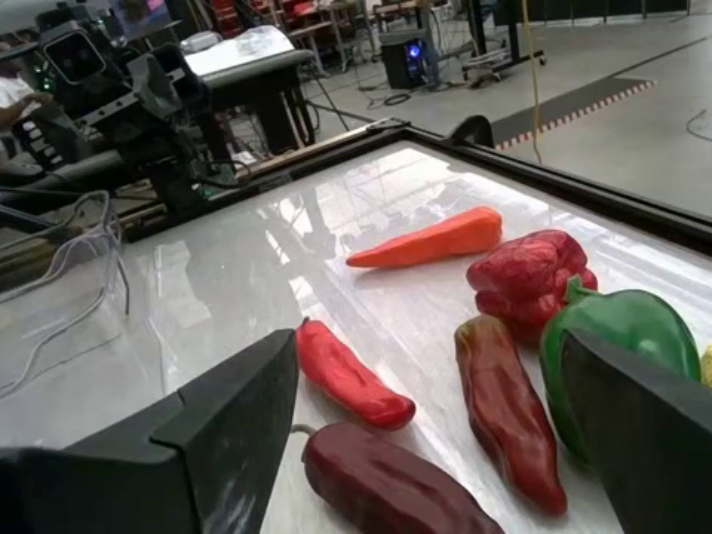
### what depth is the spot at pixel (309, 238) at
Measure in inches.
Around 21.8 inches.

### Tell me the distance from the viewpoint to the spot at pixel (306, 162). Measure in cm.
It's roughly 77.1 centimetres from the lens.

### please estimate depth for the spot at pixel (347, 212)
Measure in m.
That's 0.588 metres.

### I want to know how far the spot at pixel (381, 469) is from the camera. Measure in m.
Close to 0.232 metres.

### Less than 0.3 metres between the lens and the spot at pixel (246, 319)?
no

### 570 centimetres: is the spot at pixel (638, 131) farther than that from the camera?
no

